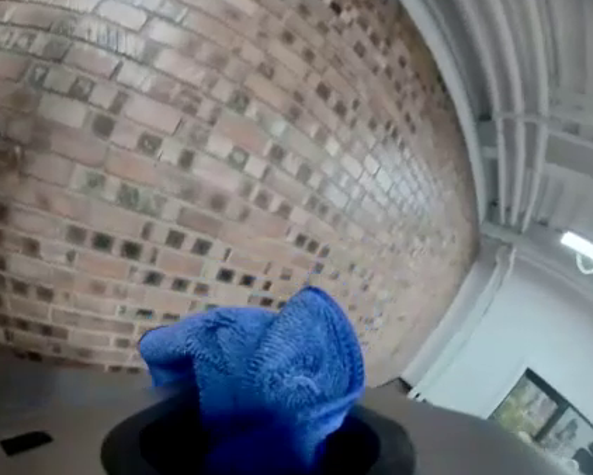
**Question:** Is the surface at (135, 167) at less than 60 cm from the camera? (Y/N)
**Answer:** Y.

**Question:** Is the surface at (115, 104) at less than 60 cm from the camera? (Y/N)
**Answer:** Y.

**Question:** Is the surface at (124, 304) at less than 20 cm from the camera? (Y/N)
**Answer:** N.

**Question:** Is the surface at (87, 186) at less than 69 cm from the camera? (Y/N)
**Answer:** Y.

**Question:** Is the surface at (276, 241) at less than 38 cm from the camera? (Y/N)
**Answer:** N.

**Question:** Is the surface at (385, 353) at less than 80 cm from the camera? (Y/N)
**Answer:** N.

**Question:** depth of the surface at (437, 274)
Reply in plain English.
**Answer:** 174.0 cm from the camera.

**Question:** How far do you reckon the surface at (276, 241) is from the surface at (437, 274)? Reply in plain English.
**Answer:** 173.7 cm or so.

